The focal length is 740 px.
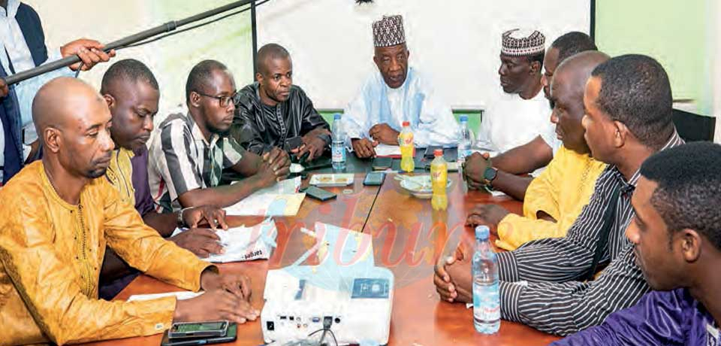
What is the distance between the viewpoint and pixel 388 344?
1.85m

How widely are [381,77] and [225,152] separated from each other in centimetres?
157

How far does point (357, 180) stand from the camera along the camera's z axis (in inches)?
140

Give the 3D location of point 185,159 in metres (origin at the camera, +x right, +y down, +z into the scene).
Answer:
(-0.75, -0.06, 3.17)

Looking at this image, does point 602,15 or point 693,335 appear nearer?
point 693,335

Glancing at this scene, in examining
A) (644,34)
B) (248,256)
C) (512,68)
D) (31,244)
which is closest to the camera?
(31,244)

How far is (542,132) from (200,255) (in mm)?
2029

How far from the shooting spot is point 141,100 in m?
2.83

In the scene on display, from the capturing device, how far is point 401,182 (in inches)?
133

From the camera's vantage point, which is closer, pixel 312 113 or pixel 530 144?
pixel 530 144

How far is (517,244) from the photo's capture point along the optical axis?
2.53 meters

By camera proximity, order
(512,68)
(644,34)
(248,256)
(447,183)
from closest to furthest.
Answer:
(248,256), (447,183), (512,68), (644,34)

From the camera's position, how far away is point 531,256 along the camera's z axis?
226 centimetres

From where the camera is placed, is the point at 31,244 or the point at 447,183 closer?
the point at 31,244

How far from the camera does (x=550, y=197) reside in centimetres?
287

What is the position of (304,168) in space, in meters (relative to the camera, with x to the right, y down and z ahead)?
(-0.29, -0.03, 3.85)

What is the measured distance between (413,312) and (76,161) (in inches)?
42.0

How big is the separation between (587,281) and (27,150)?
8.32ft

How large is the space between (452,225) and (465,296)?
0.80m

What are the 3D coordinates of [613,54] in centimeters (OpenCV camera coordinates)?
(190, -89, 556)

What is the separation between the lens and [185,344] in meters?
1.88

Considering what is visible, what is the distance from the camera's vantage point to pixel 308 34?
5703 mm

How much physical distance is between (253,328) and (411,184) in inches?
58.6
